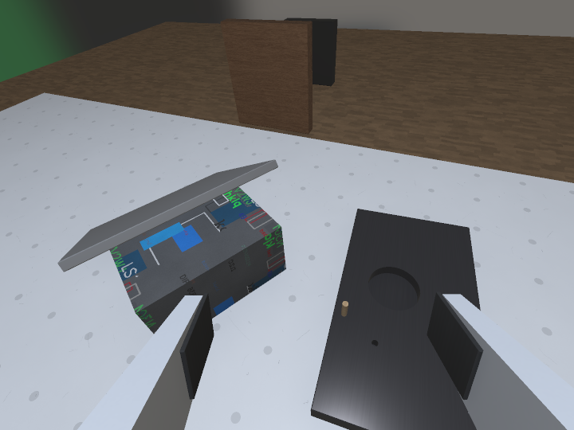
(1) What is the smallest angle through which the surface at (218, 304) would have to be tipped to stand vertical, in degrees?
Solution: About 0°.
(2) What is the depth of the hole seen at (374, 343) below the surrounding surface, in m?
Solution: About 0.008 metres.
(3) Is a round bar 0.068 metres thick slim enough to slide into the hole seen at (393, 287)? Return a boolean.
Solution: False
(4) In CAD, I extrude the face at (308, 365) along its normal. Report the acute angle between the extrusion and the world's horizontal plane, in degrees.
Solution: About 90°.
